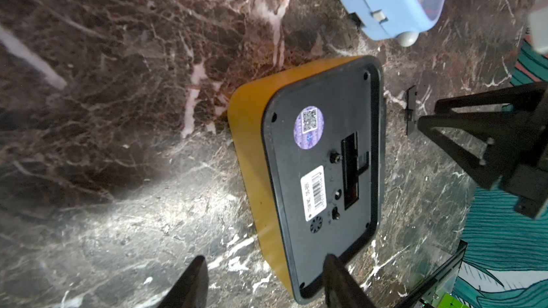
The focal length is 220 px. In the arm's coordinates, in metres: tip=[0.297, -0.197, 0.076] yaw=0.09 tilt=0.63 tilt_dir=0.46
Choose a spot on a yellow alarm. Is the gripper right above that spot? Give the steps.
Yellow alarm: at (322, 161)
Going straight down, the gripper lands at: (211, 204)
Offset right in the image ≈ 0.060 m
Offset up in the image ≈ 0.027 m
Image right, in the arm's axes = (cos(yaw), sin(yaw)) = (cos(0.09), sin(0.09)) = (0.996, 0.090)
Image up, in the arm's axes = (-sin(yaw), cos(yaw)) = (-0.090, 0.996)
Move = offset right * image right + offset up * image up = 0.060 * (0.996, 0.090) + 0.027 * (-0.090, 0.996) = (0.057, 0.032) m
New position = tip + move = (0.297, -0.197) + (0.057, 0.032) = (0.354, -0.165) m
Distance to move = sqrt(0.057^2 + 0.032^2) = 0.065 m
Lined up (within 0.02 m)? 0.065 >= 0.02, so no
